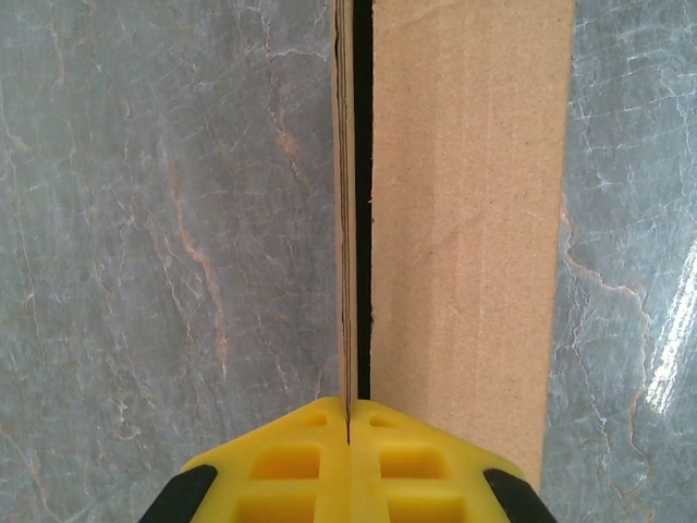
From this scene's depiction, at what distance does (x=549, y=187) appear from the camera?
0.351ft

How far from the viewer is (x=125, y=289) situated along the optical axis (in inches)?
14.17

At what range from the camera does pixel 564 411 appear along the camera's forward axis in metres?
0.266

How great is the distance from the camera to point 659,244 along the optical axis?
23.9cm

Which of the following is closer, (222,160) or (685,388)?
(685,388)

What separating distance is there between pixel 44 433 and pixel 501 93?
50.1cm

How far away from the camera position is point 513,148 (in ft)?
0.349

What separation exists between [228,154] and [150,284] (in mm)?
128

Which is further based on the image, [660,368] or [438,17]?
[660,368]

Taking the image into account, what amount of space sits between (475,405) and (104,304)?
353 mm

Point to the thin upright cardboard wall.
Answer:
[344, 218]

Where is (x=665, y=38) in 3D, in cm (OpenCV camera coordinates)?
(17.1, -11.9, 22.6)

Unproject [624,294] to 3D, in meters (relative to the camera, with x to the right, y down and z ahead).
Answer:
(0.164, 0.019, 0.247)

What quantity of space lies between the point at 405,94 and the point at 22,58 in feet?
1.334

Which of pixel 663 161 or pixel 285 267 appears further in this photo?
pixel 285 267

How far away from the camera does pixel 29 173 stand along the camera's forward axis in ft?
1.235

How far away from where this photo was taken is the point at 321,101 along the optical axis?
28.7cm

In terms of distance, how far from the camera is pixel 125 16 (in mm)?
325
